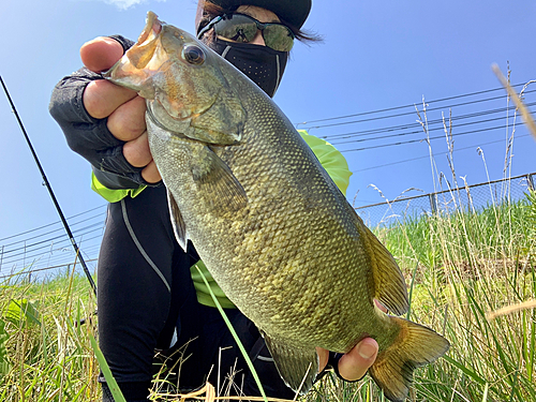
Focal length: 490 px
Question: For this image, determine the depth of the black face mask.
Options: 16.8 inches | 29.6 inches
Answer: 29.6 inches

Question: Along whichever side is longest, how long is the sunglass lens @ 237,29?
Options: 8.8 inches | 2.5 inches | 16.3 inches | 4.7 inches
Answer: 2.5 inches

Question: How long is the black sunglasses, as best you can tell?
Options: 5.2 inches | 23.7 inches | 8.6 inches | 14.3 inches
Answer: 5.2 inches

Question: Can you measure the black face mask @ 254,62 to the sunglass lens @ 237,29?
Options: 1.6 inches | 2.2 inches | 1.1 inches | 0.8 inches
Answer: 2.2 inches

